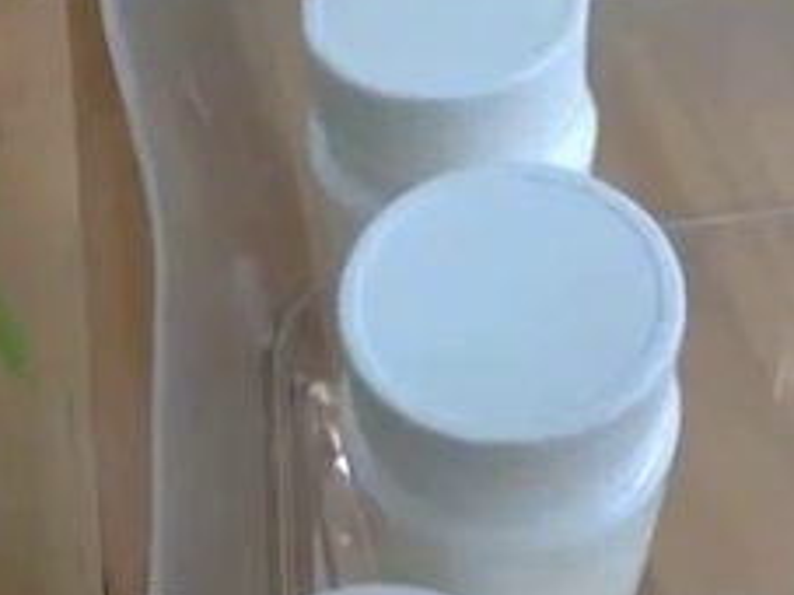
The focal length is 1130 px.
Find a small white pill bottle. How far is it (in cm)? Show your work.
Pixel: (445, 5)
Edge pixels: (308, 84), (584, 69)
Apparent span = √((584 − 308)² + (84 − 69)²) = 276 px
Physical span ≈ 3.4 cm
Depth = focal length × physical span / apparent span = 1130 × 3.4 / 276 = 13.9 cm
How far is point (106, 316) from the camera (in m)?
0.220
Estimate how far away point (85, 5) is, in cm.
26.6
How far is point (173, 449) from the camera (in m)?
0.203
